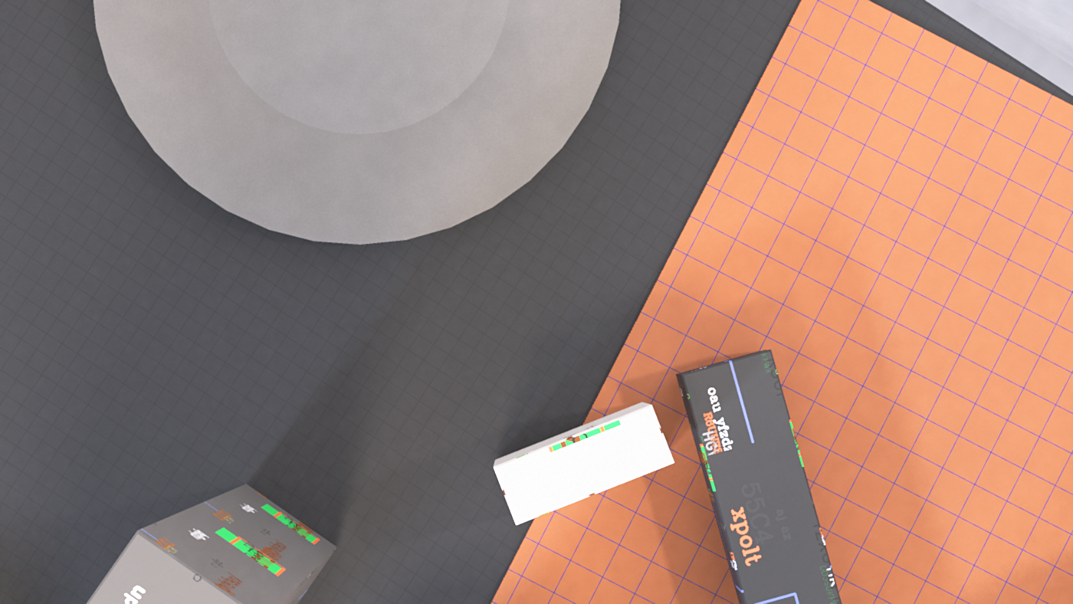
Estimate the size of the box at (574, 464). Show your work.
Real size ≈ 7.4 cm
Opposite edges: (503, 493), (662, 430)
Size in pixels = √((662 - 503)² + (493 - 430)²) = 171 px
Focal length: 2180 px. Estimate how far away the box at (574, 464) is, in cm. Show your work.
Depth = focal length × real size / size in pixels = 2180 × 7.4 / 171 = 94.3 cm
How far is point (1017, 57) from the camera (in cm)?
175.9
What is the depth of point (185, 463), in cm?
101.5
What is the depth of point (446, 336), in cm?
101.8
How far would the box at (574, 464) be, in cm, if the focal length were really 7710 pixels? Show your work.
Depth = focal length × real size / size in pixels = 7710 × 7.4 / 171 = 333.6 cm
